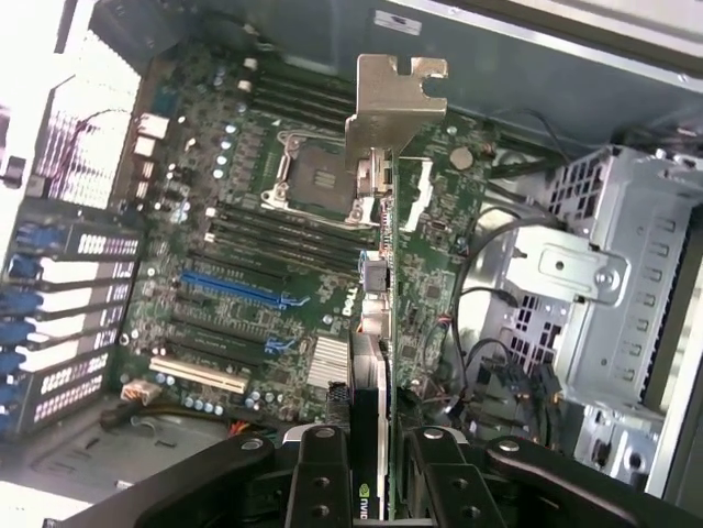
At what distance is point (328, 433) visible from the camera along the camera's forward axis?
0.343ft

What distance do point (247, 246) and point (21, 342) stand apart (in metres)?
0.178

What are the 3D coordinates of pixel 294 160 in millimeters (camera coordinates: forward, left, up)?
(388, 50, 98)

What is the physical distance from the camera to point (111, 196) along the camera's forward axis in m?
0.352

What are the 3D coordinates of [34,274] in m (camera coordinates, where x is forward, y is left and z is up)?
(0.275, 0.203, -0.003)

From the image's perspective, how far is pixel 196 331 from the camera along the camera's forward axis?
39.1 centimetres

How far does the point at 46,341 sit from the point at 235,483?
271mm

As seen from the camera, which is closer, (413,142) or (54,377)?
(54,377)

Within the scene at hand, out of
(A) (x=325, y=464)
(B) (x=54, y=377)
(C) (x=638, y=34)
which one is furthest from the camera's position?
(B) (x=54, y=377)

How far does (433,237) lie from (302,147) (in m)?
0.142

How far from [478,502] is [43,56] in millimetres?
317

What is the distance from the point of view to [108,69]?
12.05 inches

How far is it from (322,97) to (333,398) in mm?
315

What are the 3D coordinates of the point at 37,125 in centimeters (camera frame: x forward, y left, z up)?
(23.9, 17.5, 8.0)

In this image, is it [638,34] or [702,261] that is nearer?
[638,34]

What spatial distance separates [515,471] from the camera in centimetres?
9.2

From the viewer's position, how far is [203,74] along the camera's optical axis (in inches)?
15.26

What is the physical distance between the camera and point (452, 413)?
35.3 cm

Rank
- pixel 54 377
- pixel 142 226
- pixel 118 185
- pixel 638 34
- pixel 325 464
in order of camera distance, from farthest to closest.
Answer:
pixel 142 226 → pixel 118 185 → pixel 54 377 → pixel 638 34 → pixel 325 464

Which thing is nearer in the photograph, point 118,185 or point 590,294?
point 590,294

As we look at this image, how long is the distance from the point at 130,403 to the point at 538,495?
0.339 metres

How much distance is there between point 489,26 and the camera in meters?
0.243

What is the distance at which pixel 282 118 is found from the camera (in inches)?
15.33
